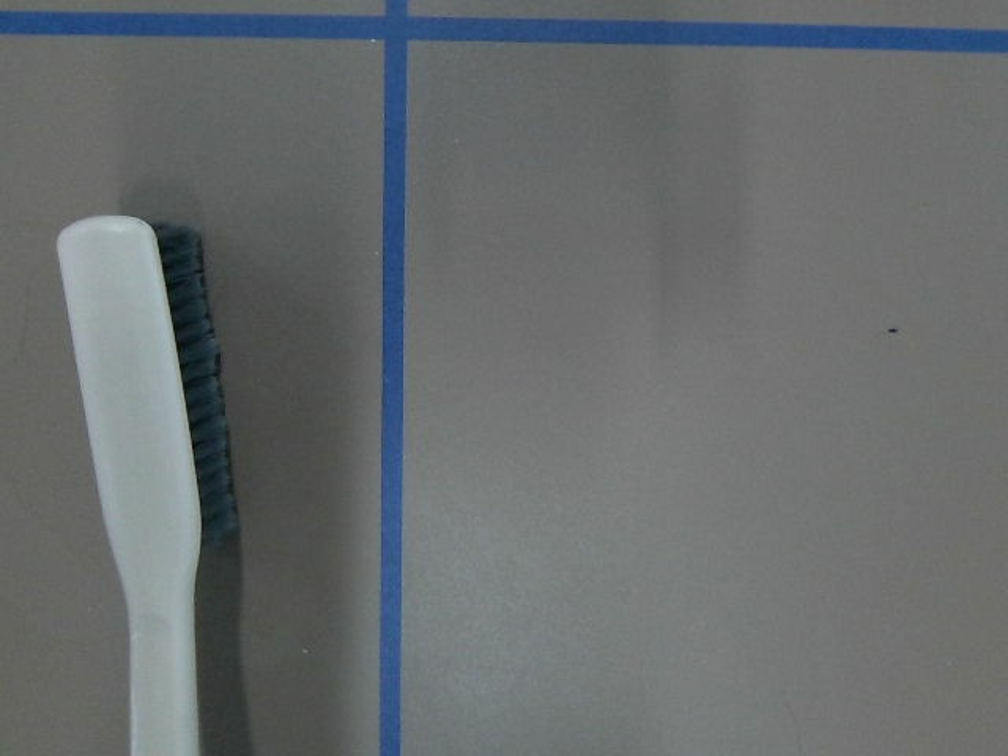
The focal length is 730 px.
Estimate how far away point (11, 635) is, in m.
0.347
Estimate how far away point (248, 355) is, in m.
0.336
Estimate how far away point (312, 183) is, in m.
0.329
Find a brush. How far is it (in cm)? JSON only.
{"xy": [145, 342], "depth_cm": 29.2}
